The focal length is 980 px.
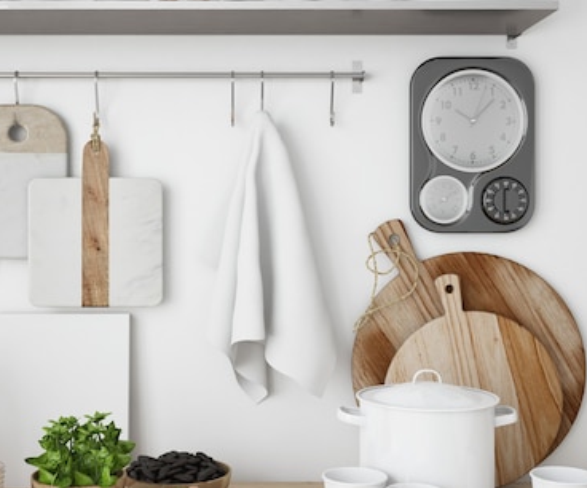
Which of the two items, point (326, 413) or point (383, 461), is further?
point (326, 413)

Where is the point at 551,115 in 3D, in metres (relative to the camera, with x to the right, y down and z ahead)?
(0.45, -0.22, 1.71)

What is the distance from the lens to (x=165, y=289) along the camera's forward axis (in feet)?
5.54

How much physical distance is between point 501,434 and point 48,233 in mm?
831

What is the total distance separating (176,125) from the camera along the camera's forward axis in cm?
168

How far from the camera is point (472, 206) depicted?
1691 mm

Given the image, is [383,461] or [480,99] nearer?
[383,461]

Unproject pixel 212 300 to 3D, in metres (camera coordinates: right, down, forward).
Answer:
(-0.14, 0.09, 1.63)

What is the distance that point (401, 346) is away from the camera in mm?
1664

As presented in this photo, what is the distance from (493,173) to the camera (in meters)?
1.69

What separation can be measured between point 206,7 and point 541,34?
613mm

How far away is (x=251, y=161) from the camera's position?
1.64 metres

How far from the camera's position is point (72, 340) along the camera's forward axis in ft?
5.39

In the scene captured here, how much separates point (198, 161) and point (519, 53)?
588 millimetres

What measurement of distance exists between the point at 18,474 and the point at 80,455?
0.39m

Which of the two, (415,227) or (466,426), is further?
(415,227)

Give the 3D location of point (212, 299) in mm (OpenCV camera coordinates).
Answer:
(-135, 92, 1634)

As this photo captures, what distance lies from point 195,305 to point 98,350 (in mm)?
183

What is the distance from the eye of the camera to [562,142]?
5.64 ft

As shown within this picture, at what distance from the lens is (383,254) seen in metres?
1.71

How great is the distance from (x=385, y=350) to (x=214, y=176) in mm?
420
